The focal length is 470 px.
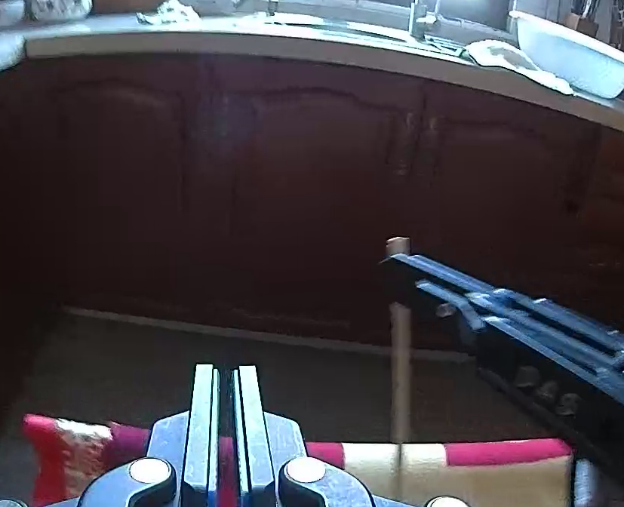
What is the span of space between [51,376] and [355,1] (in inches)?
52.27

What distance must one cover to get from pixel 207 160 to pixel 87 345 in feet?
1.93

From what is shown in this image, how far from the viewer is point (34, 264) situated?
0.96m

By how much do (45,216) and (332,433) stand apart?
0.84m

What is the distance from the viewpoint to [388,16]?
1247 mm

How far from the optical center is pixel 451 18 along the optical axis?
1.29 metres

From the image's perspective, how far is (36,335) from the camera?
98.9cm

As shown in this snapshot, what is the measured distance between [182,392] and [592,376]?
3.438 feet

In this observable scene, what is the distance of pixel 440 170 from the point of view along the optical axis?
935 mm

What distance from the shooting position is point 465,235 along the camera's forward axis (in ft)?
3.34

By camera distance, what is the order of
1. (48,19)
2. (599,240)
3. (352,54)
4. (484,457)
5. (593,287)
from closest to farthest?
1. (484,457)
2. (352,54)
3. (48,19)
4. (599,240)
5. (593,287)

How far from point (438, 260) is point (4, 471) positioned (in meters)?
1.06

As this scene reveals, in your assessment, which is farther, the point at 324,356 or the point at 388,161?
the point at 324,356

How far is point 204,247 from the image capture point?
1.03 meters

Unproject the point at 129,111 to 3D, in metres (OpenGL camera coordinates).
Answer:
(-0.354, 0.289, -0.848)

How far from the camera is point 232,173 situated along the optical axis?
0.94 meters

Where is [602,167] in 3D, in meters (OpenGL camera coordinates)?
(0.674, 0.197, -0.902)

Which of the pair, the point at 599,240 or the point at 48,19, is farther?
the point at 599,240

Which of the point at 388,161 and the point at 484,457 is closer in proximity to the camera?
the point at 484,457

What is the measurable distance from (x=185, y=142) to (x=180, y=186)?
0.10 m

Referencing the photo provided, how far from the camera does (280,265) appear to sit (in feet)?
3.51

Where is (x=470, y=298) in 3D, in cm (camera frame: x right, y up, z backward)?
(5.5, -1.5, -15.5)

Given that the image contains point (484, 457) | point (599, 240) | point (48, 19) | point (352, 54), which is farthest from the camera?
point (599, 240)
